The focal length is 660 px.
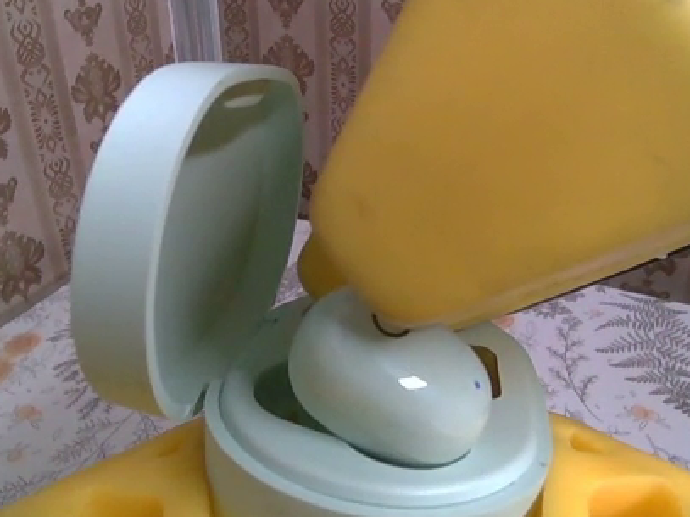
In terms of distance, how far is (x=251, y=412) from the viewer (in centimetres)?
6.9

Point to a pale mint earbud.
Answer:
(387, 389)

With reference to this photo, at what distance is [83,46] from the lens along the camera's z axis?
653mm

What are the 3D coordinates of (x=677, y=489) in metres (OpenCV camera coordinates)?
(0.034, 0.023, 0.068)

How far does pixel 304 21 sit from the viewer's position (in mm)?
717

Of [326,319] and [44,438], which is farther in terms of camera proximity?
[44,438]

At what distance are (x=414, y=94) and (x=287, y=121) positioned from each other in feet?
0.17

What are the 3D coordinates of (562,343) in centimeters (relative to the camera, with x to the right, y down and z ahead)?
(18.6, 7.2, 56.7)

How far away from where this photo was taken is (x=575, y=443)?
0.259ft

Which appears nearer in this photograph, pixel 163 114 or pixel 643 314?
pixel 163 114

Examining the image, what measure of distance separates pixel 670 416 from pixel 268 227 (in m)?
0.48

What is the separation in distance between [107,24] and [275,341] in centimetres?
68.4

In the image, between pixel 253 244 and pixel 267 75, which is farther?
pixel 253 244

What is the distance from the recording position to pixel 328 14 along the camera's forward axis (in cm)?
70.1

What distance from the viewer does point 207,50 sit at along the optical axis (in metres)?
0.78

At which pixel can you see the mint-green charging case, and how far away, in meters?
(365, 490), 0.060 meters

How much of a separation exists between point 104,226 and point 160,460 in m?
0.03

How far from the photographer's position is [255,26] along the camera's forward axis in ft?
2.46

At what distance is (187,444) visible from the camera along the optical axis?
78 mm
